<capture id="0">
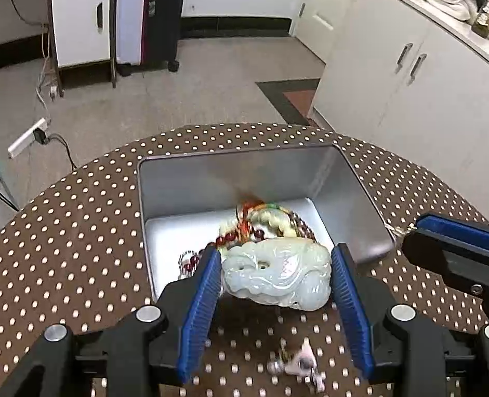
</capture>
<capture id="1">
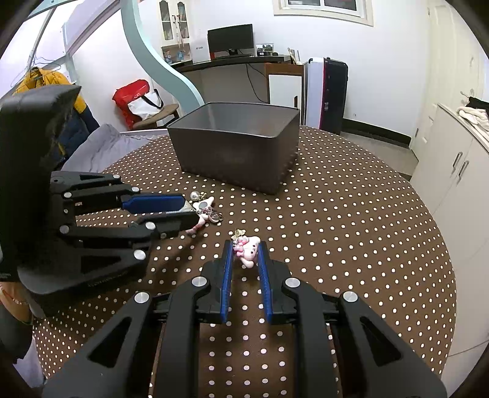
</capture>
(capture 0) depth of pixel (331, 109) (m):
1.36
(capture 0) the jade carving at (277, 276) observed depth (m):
0.12
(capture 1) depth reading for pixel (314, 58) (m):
1.10
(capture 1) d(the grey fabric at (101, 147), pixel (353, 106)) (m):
2.25
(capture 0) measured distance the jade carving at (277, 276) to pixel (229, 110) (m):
1.42
